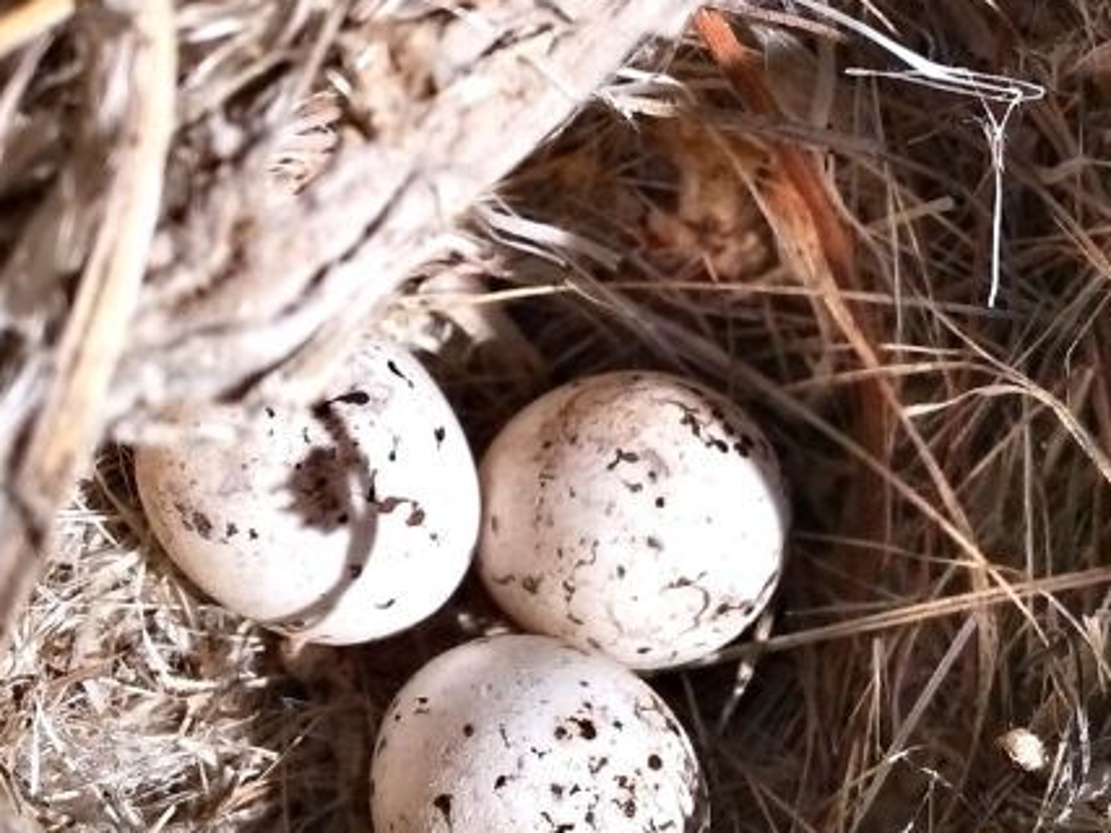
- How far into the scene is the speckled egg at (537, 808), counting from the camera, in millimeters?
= 174
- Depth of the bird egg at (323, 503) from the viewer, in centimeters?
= 17.5
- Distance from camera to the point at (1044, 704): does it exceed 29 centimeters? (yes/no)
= No.
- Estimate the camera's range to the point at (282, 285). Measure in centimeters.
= 15.0
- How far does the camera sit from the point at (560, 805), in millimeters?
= 175
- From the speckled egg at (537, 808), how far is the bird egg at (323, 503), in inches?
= 0.8
